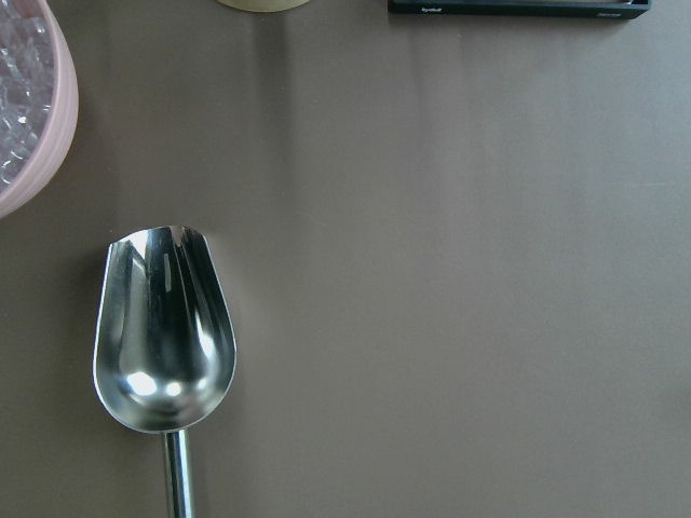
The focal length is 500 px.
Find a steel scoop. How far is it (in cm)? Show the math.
Pixel: (164, 351)
Opposite edges: (93, 363), (231, 377)
Span in the image = sqrt((231 - 93)**2 + (377 - 363)**2) = 139 px
Real span ~ 9.4 cm
Depth = focal length * real span / span in the image = 500 * 9.4 / 139 = 33.8 cm
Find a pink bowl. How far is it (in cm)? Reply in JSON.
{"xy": [49, 153], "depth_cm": 29.8}
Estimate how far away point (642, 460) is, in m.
0.41
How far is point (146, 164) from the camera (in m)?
0.38
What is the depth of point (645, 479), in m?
0.41
